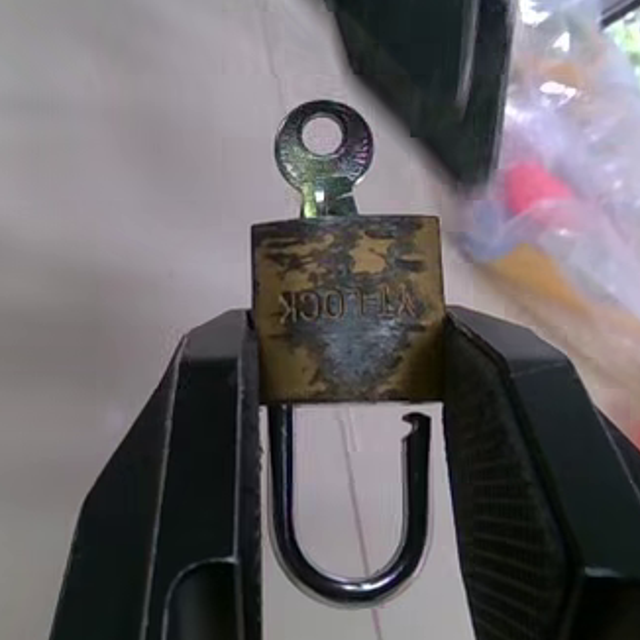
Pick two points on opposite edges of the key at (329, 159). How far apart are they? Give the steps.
Real span ≈ 1.4 cm
Endpoints: (275, 159), (372, 159)
Span in the image = 372 − 275 = 97 px
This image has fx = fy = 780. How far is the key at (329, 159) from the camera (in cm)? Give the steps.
Depth = focal length × real span ÷ span in the image = 780 × 1.4 ÷ 97 = 11.3 cm
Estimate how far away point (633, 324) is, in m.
0.418
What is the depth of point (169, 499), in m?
0.066
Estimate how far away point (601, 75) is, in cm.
46.0
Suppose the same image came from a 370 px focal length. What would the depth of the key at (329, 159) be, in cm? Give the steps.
Depth = focal length × real span ÷ span in the image = 370 × 1.4 ÷ 97 = 5.3 cm
